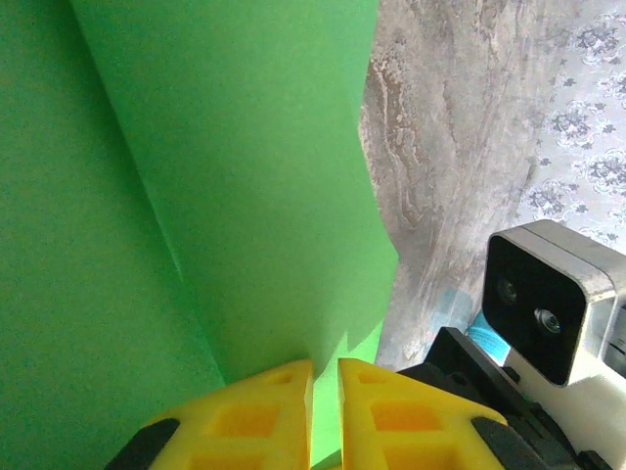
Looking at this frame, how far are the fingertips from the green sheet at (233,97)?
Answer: ~0.067m
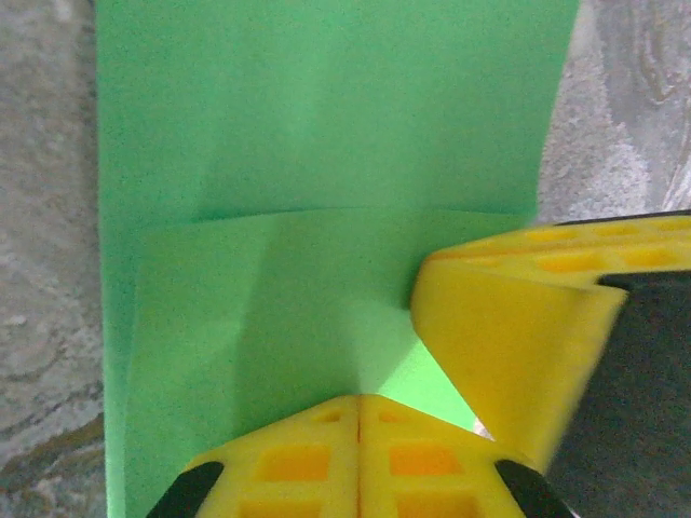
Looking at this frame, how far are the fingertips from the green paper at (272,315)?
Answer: ~0.036m
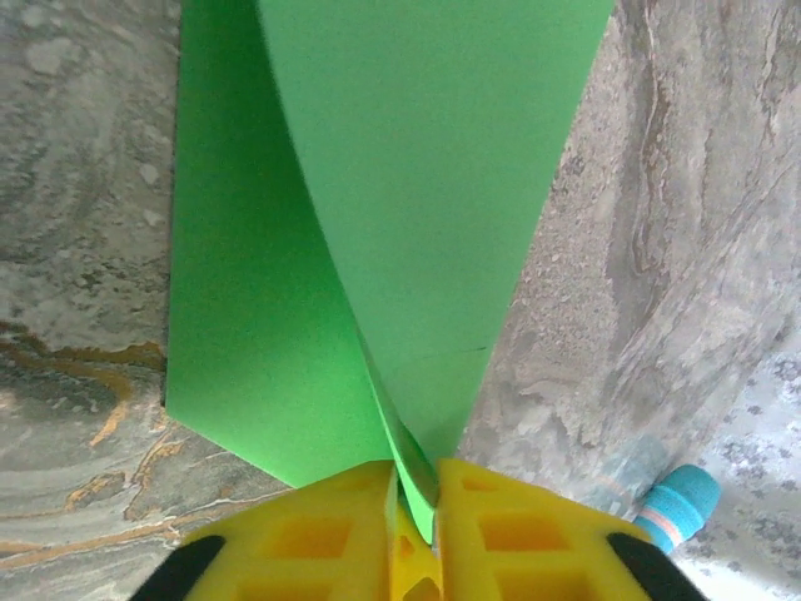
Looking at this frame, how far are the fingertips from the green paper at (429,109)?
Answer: ~0.072m
